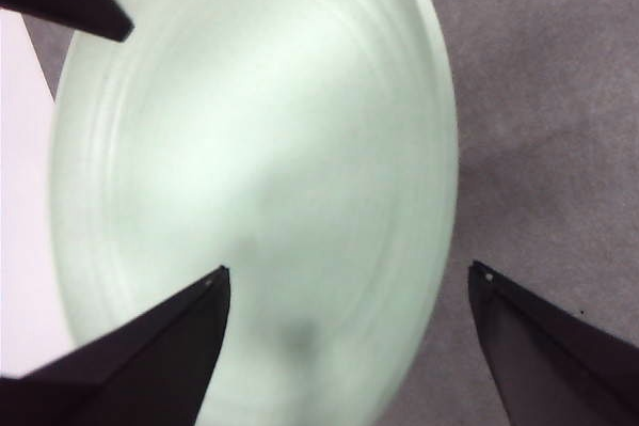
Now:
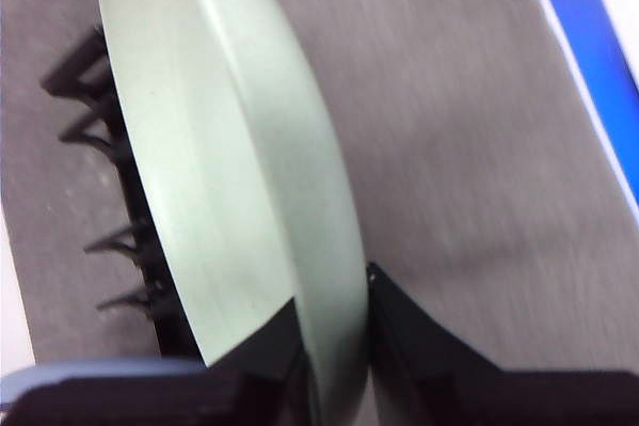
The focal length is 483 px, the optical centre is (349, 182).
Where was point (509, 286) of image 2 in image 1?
[568, 165]
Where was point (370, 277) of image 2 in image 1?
on the gripper
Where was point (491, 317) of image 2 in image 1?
[550, 200]
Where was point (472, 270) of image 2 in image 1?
[527, 154]
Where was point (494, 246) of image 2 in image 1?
[550, 125]
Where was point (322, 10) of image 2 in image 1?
out of view
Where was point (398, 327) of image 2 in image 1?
on the gripper
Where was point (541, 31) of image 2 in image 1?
out of view
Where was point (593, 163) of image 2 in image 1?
out of view
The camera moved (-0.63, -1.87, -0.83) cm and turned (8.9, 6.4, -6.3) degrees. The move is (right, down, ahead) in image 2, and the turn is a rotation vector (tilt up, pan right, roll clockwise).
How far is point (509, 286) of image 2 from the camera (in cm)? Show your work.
In image 1: (568, 165)
Lens distortion: small
With the camera's turn undone = (568, 165) rotated by (-8.9, -6.4, 6.3) degrees = (504, 260)
Shift in y = 260 - 286 = -26 px
Pixels from centre = 260 - 182 = 78 px
Depth = (focal length * move down - pixels from centre * move ahead) / shift = (483 * (-1.87) - 78 * (-0.83)) / (-26) = (-903.21 - (-64.74)) / (-26) = -838.47 / (-26) = 32.2 cm
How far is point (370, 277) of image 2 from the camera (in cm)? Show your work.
In image 1: it moves with the camera, so can't triangulate
Depth by eye ≈ 12.0 cm
